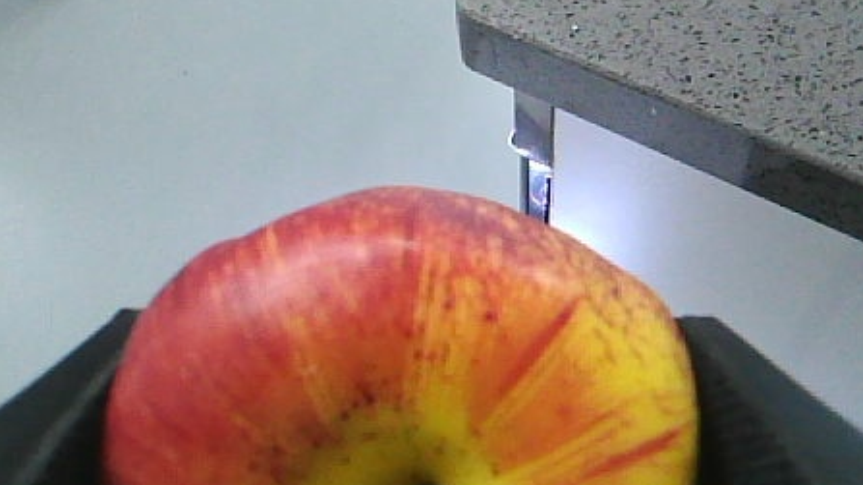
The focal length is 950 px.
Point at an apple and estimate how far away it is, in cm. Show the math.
Pixel: (400, 416)
Edge pixels: (107, 412), (695, 412)
Size in the image = 695 - 107 = 588 px
Real size ~ 6.0 cm
Depth = focal length * real size / size in the image = 950 * 6.0 / 588 = 9.7 cm
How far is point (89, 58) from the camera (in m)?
1.384
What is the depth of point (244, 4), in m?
1.398
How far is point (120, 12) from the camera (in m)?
1.416
